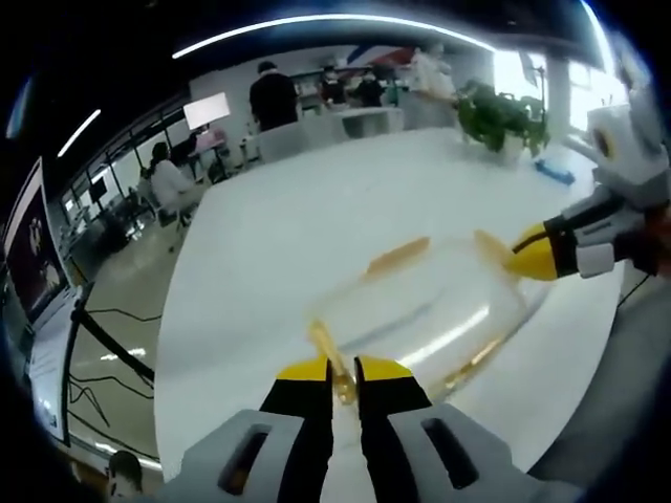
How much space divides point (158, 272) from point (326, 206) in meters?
2.439

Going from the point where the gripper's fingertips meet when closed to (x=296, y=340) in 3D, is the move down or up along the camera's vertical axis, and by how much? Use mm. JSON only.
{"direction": "down", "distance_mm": 60}

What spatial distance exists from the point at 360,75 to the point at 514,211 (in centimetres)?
424.8

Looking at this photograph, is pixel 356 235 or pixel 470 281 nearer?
pixel 470 281

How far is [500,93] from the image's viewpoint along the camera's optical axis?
457mm

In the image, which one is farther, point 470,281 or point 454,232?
point 454,232

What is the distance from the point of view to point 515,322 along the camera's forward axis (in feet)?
0.691

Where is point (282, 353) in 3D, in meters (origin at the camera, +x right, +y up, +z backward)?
(-0.075, -0.125, -0.254)

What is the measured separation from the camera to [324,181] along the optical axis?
2.168 ft

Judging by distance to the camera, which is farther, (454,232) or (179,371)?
(454,232)

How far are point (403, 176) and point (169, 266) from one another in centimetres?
246.7

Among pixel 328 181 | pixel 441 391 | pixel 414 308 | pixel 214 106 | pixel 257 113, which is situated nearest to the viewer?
pixel 441 391

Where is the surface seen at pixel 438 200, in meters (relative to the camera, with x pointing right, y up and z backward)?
(0.219, 0.121, -0.462)

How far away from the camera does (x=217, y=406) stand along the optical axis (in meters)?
0.198

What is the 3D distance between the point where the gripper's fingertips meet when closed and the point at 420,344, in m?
0.149

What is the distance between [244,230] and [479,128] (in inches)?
31.24

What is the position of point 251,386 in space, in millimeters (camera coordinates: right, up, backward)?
(-111, -161, -221)

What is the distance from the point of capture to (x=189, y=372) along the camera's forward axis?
0.239 meters

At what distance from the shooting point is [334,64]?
130.80 inches

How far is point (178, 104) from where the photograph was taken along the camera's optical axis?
2705 mm

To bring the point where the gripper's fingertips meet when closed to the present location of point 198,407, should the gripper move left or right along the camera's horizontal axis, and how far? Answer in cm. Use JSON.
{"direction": "left", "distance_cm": 18.7}

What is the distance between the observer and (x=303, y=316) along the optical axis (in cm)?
29.4

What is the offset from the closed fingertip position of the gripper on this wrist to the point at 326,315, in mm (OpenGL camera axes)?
(-18, -31, -162)

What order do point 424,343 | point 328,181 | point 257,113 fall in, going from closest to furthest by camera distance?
point 424,343 < point 328,181 < point 257,113

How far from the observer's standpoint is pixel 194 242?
0.544 meters

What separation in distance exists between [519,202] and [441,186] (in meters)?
0.213

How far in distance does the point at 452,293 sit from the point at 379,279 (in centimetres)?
10.8
